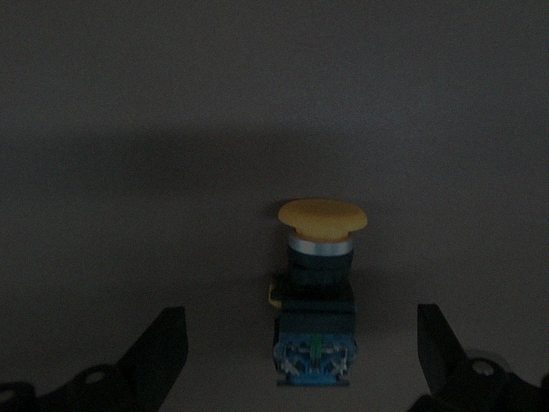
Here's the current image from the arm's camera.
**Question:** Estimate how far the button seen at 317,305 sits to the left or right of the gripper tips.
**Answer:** right: 0.7 centimeters

